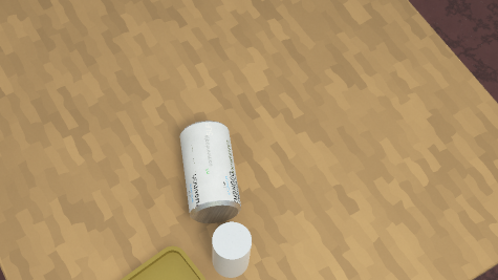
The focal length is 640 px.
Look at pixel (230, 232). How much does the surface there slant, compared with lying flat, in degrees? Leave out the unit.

0

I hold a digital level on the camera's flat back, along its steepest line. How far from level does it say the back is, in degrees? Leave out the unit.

29

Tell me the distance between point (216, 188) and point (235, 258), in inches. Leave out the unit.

3.8

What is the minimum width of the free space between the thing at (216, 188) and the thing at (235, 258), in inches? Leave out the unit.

1.1

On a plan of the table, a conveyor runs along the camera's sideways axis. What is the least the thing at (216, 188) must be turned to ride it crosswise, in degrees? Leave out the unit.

14

